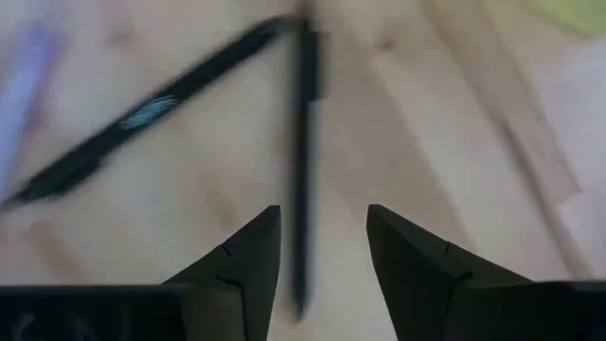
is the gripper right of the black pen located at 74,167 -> yes
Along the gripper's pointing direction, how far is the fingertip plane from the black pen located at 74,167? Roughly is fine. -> 3 cm or so.
